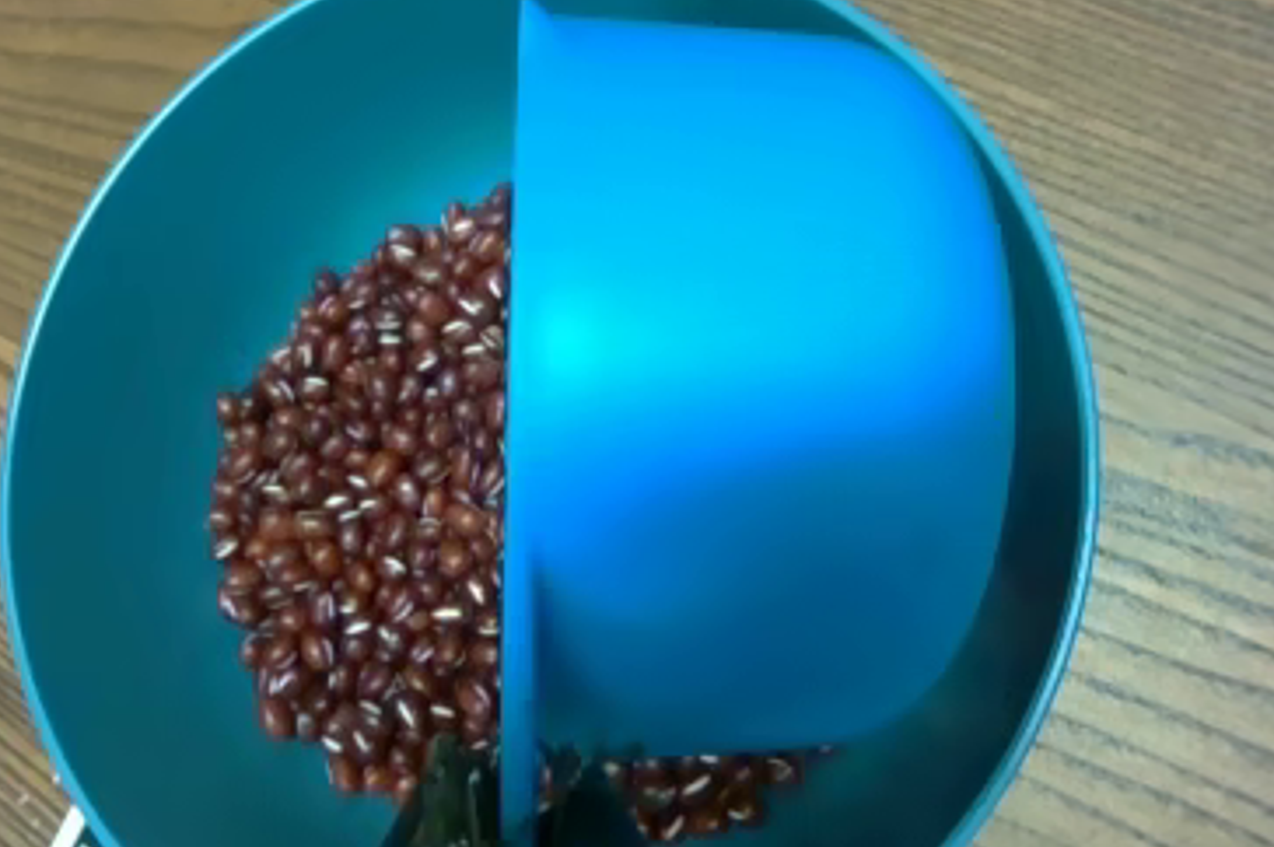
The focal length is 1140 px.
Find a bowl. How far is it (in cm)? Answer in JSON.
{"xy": [337, 127], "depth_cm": 21.3}
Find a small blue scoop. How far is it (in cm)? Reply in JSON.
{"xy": [757, 341], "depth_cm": 9.5}
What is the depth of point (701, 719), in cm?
10.9
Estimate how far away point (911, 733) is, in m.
0.179
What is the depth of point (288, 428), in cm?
22.4
